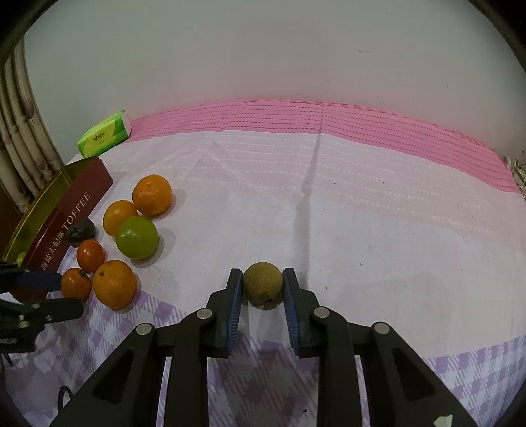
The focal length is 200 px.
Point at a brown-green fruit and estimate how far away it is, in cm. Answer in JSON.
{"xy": [262, 278], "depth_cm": 10.6}
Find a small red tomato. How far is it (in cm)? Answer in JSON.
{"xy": [90, 252], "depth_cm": 13.2}
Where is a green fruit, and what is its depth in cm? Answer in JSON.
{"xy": [137, 236], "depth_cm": 13.1}
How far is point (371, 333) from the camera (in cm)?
6.3
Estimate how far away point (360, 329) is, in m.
0.07
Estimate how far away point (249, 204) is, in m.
0.17
